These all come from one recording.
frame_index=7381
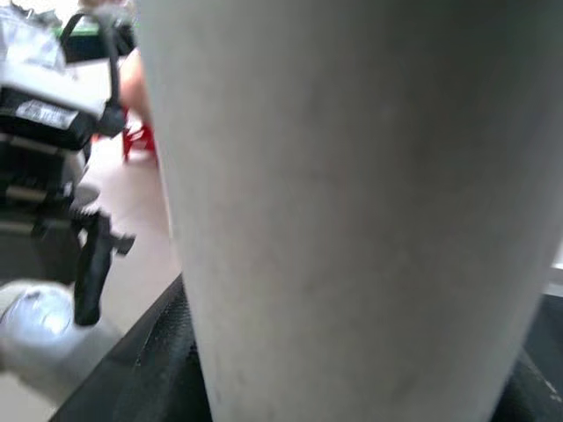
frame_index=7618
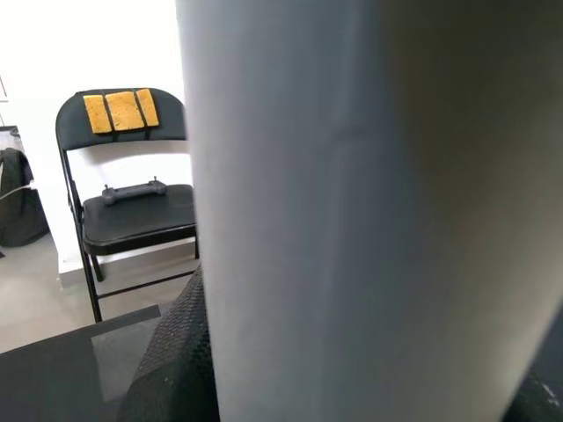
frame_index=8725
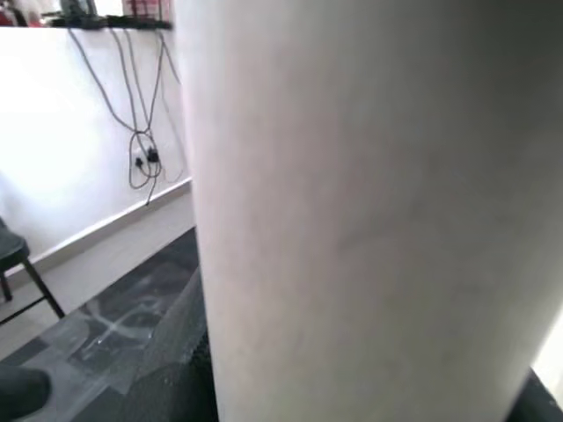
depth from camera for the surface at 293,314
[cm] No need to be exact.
about 6 cm
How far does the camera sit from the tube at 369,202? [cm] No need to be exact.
about 5 cm
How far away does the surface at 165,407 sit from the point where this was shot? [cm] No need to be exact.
about 6 cm
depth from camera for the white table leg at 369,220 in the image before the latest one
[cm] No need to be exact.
about 5 cm
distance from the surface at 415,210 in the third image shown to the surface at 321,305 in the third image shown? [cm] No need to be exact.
about 2 cm
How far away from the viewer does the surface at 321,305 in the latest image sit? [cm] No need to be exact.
about 5 cm
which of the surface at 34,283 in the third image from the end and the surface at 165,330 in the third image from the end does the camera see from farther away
the surface at 34,283 in the third image from the end
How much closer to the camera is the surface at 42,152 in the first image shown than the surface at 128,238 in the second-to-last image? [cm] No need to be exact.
71 cm
